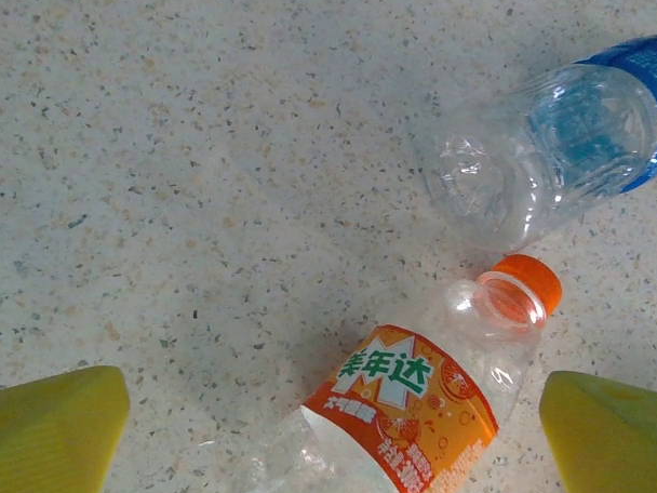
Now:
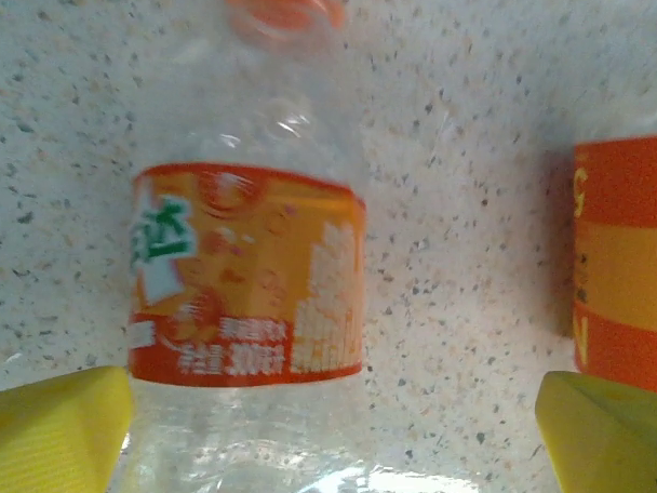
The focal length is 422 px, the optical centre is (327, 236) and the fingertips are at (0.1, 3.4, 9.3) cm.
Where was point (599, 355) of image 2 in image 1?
out of view
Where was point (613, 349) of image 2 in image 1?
out of view
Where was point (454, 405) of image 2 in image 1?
out of view
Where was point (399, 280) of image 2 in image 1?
[479, 483]
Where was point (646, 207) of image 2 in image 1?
out of view
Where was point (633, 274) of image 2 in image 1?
out of view
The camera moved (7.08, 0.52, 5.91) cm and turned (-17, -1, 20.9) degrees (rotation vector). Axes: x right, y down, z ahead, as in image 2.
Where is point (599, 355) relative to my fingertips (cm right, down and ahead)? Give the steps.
In image 1: out of view, so can't triangulate
Depth ~ 12.7 cm
Right of the camera = (x - centre x) * depth / focal length = (599 - 327) * 12.7 / 422 = 8.2 cm
Down from the camera = (y - centre y) * depth / focal length = (355 - 236) * 12.7 / 422 = 3.6 cm
Offset = (right, down, depth) - fingertips = (8.2, 3.6, 12.7) - (0.1, 3.4, 9.3) = (8.1, 0.2, 3.4) cm
Is that point where the fingertips would close? no
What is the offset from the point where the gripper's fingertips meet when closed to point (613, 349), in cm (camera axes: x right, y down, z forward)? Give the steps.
In image 1: out of view, so can't triangulate
Depth ~ 12.2 cm
Right of the camera = (x - centre x) * depth / focal length = (613 - 327) * 12.2 / 422 = 8.3 cm
Down from the camera = (y - centre y) * depth / focal length = (349 - 236) * 12.2 / 422 = 3.3 cm
Offset = (right, down, depth) - fingertips = (8.3, 3.3, 12.2) - (0.1, 3.4, 9.3) = (8.2, -0.1, 2.9) cm
Is that point where the fingertips would close? no
